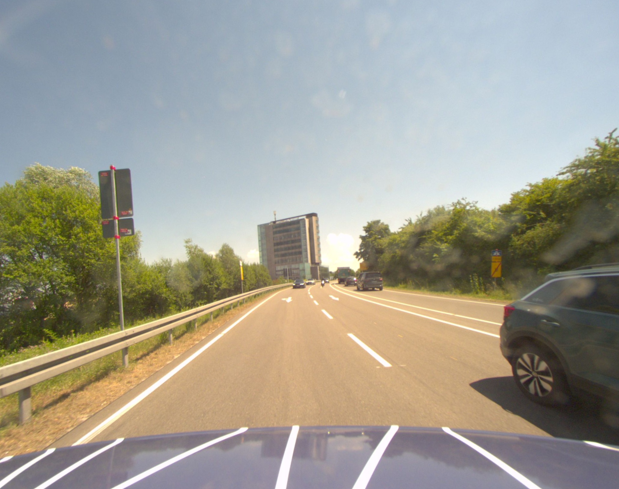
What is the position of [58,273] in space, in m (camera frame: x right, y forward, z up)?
(-12.25, 13.58, -1.43)

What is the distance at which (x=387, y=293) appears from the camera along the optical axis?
24.4 metres

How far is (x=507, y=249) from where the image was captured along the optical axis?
67.2 ft

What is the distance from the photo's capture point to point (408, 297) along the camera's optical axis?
2000cm

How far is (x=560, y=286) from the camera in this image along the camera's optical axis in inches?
139

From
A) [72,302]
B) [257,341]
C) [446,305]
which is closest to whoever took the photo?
[446,305]

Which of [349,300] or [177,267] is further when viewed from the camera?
[177,267]

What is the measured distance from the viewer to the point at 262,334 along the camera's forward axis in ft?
28.4

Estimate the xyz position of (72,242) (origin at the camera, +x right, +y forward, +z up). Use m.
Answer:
(-12.00, 14.32, 0.06)

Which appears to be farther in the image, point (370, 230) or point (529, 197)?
point (370, 230)

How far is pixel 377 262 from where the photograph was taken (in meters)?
54.9

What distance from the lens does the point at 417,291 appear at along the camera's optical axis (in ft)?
80.2

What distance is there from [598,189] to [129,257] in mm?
27180

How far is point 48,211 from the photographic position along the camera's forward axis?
50.1ft

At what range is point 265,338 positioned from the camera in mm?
7959

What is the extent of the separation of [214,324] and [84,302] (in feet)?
43.5

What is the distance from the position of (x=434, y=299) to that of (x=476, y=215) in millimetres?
11374

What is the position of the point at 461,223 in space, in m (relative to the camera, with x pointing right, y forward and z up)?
(13.41, 27.04, 1.73)

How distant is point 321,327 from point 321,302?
9067mm

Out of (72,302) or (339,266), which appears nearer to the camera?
(72,302)

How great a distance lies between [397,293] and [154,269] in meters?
21.3

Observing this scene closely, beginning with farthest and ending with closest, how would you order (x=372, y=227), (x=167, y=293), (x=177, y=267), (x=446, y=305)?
(x=372, y=227) > (x=177, y=267) > (x=167, y=293) > (x=446, y=305)

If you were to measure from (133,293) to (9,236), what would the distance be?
1211 centimetres
